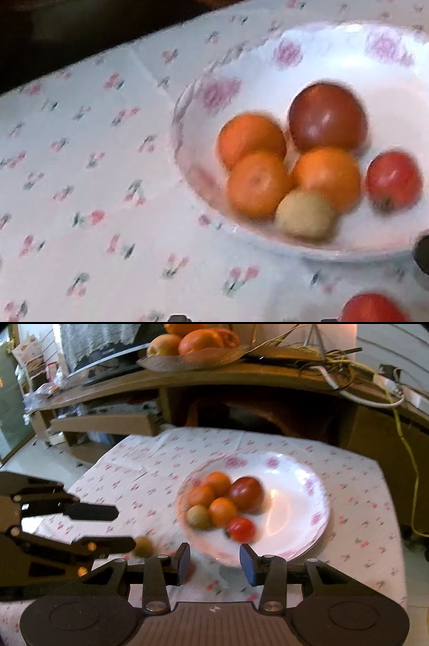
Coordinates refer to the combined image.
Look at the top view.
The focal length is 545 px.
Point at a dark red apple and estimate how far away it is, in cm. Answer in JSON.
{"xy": [327, 117], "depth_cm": 26.4}
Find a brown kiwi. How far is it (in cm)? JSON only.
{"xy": [304, 215], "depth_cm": 23.1}
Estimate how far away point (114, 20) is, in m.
0.45
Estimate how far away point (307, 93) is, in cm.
27.0
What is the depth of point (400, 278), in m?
0.24
